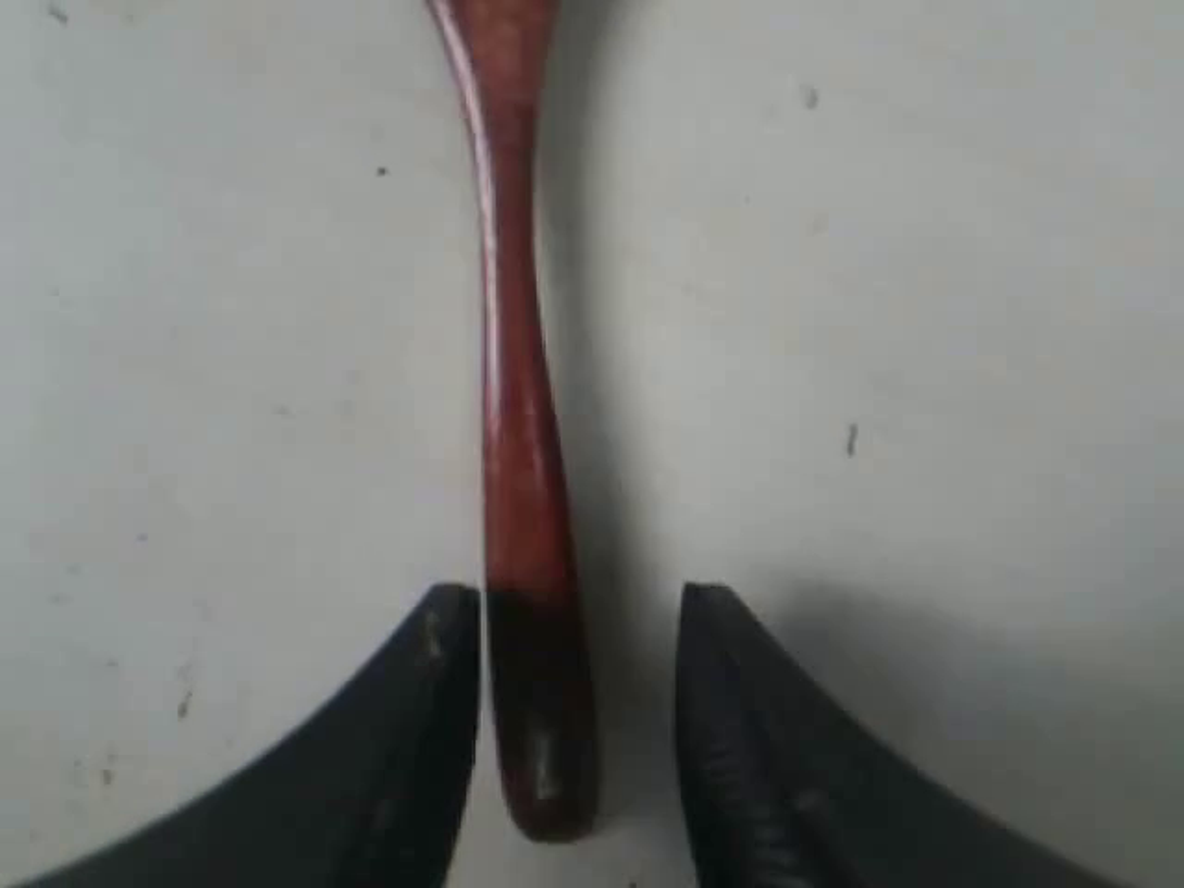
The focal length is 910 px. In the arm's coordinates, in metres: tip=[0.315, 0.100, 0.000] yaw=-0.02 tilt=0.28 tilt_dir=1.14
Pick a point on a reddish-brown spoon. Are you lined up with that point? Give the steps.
Reddish-brown spoon: at (494, 37)
Where the gripper would land: (577, 626)
Gap right in the picture ≈ -0.012 m
Gap up in the picture ≈ 0.081 m
Picture right, in the arm's axes = (cos(yaw), sin(yaw)) = (cos(-0.02), sin(-0.02)) = (1.000, -0.020)
Picture up, in the arm's axes = (-sin(yaw), cos(yaw)) = (0.020, 1.000)
Move = gap right * picture right + gap up * picture up = -0.012 * (1.000, -0.020) + 0.081 * (0.020, 1.000) = (-0.010, 0.081) m
New position = tip + move = (0.315, 0.100) + (-0.010, 0.081) = (0.305, 0.181) m
Distance to move = sqrt((-0.010)^2 + 0.081^2) = 0.082 m
Lined up (within 0.02 m)? 0.082 >= 0.02, so no
